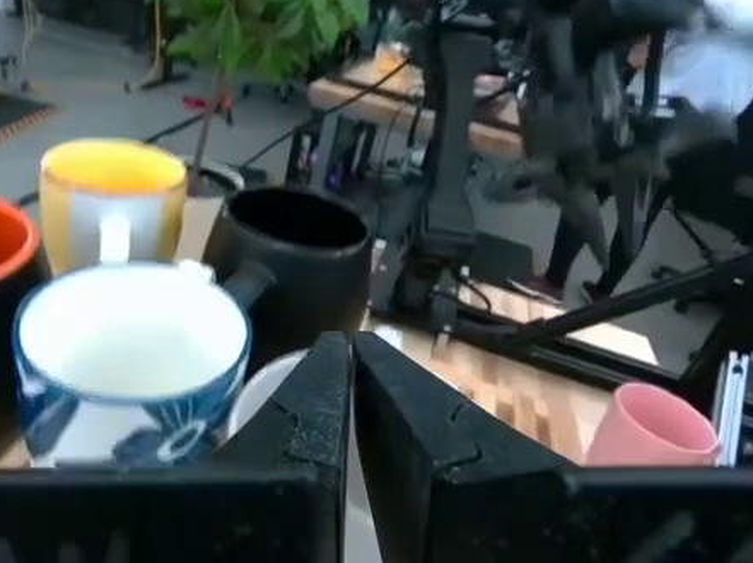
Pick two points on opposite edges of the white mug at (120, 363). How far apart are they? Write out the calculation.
Physical span ~ 7.7 cm
Edge pixels: (16, 366), (247, 361)
Apparent span = sqrt((247 - 16)**2 + (366 - 361)**2) = 231 px
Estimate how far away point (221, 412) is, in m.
0.20
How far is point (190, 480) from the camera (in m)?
0.04
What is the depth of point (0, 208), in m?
0.27
